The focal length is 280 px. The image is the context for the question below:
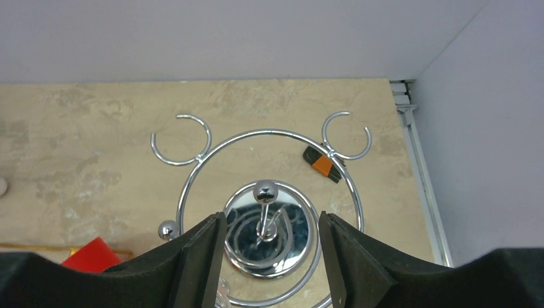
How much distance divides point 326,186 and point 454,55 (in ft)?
1.044

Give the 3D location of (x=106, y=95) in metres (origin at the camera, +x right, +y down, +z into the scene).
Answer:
(-0.307, -0.111, 0.497)

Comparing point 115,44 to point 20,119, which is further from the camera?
point 20,119

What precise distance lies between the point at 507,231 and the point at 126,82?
26.06 inches

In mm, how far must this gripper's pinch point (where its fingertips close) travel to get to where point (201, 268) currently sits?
61

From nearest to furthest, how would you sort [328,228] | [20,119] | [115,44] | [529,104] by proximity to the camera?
1. [328,228]
2. [529,104]
3. [115,44]
4. [20,119]

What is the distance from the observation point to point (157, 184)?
45.2 centimetres

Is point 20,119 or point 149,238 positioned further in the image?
point 20,119

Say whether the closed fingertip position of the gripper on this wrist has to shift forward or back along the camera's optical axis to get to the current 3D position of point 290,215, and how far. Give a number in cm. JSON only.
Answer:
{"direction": "forward", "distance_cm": 28.4}

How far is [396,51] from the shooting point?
19.58 inches

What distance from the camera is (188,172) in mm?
463

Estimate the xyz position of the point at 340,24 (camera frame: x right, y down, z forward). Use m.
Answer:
(0.099, -0.207, 0.430)

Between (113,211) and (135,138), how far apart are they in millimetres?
126

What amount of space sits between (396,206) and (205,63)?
0.414 meters

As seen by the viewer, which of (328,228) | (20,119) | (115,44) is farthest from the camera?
(20,119)

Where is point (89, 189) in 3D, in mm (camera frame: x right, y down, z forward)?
(-299, 51, 439)

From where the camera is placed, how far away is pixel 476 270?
39mm

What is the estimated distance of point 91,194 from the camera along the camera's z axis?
17.18 inches

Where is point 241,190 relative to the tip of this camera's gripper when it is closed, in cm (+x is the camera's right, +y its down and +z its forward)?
(-5.5, 2.7, 30.0)

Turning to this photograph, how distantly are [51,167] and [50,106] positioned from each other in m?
0.115

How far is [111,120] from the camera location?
0.482m

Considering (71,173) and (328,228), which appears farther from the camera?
(71,173)

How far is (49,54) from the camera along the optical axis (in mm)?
439

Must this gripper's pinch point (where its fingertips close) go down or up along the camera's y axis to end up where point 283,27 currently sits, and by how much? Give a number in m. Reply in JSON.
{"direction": "up", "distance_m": 0.228}

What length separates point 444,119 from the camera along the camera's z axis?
1.664ft

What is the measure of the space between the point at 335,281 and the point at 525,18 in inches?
17.53

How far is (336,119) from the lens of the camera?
523 millimetres
